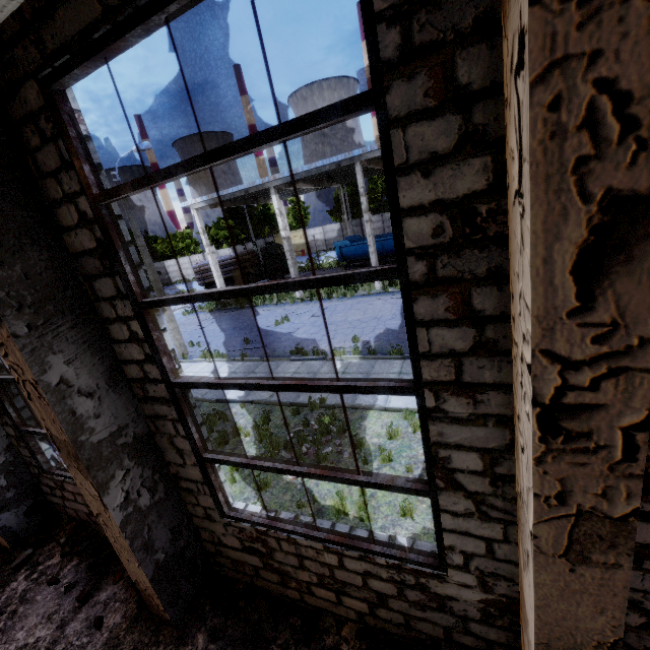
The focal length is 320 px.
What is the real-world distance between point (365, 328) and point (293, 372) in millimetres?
4445

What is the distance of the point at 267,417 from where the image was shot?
9484 mm

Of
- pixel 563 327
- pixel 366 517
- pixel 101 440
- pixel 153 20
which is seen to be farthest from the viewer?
pixel 366 517

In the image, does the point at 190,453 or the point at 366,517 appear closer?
the point at 190,453

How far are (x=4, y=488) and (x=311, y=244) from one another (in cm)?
4717

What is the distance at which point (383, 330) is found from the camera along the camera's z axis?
14414 millimetres

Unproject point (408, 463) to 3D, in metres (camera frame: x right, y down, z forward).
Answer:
(1.72, 2.84, 6.67)

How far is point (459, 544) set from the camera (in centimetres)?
297

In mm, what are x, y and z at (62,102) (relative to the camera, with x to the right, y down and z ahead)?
(-2326, -1975, 2879)

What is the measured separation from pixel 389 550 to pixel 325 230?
158 ft

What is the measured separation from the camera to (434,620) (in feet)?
11.5

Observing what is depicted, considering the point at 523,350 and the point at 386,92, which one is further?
the point at 386,92

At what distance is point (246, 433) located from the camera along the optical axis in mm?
9039

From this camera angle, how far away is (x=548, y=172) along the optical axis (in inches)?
43.9

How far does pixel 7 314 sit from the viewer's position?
3.00 m

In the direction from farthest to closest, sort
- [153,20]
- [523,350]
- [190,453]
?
[190,453]
[153,20]
[523,350]

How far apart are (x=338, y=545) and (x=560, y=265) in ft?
12.4

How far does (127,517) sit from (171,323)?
13.7 meters

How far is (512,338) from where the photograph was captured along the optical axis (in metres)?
2.09

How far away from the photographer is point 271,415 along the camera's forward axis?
388 inches

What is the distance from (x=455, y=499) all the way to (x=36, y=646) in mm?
6295

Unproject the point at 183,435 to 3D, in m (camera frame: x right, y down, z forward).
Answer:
(-1.74, 1.35, 3.99)

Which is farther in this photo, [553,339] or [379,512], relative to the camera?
[379,512]
